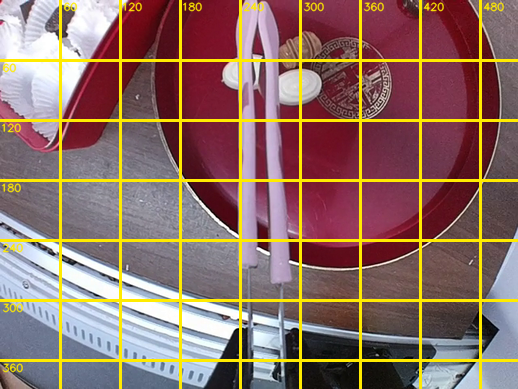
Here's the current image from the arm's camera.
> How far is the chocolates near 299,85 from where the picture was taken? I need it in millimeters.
Maybe 188 mm.
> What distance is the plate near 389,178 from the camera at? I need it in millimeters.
Close to 217 mm.
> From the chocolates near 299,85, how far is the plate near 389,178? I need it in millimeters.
I'd say 108 mm.
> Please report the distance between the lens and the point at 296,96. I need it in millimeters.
Its depth is about 190 mm.
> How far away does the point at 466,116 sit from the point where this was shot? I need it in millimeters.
I'd say 206 mm.
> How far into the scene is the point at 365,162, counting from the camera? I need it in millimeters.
About 213 mm from the camera.
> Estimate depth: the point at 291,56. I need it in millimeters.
Somewhere near 185 mm.
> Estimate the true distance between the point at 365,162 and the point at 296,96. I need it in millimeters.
Roughly 79 mm in a straight line.
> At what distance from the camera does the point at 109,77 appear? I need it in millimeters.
166 mm, roughly.
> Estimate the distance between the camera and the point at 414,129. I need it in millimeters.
Looks like 208 mm.
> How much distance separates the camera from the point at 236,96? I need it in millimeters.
The depth is 200 mm.
